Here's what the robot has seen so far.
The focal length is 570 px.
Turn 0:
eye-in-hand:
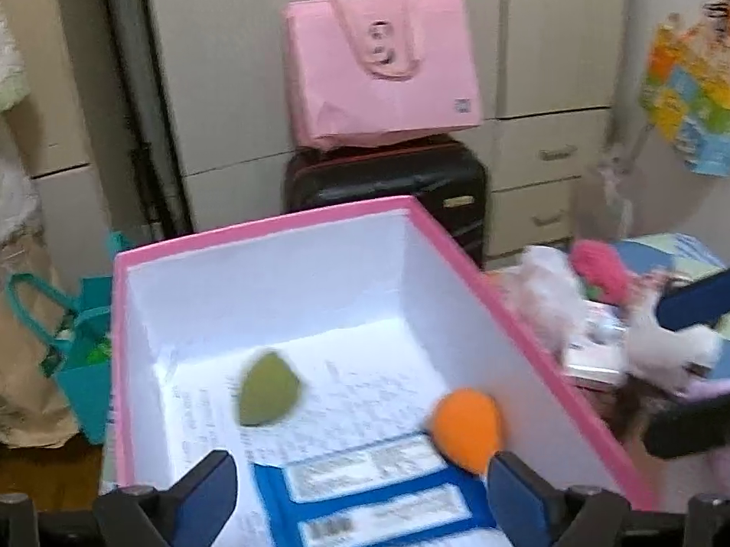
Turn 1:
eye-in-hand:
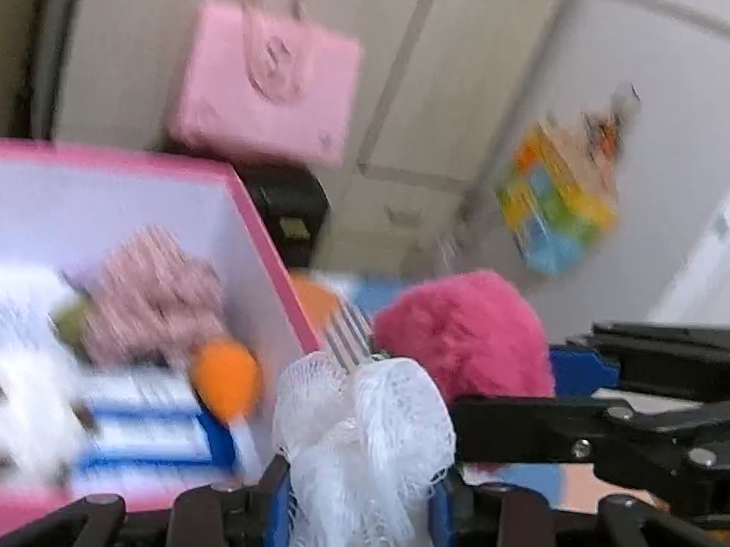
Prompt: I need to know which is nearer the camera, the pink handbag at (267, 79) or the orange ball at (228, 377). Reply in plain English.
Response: The pink handbag at (267, 79) and the orange ball at (228, 377) differ in depth, and the closer of them is the orange ball.

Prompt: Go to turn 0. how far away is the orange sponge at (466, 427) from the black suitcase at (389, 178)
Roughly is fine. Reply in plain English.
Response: The vector from the black suitcase at (389, 178) to the orange sponge at (466, 427) has a length of 69 cm.

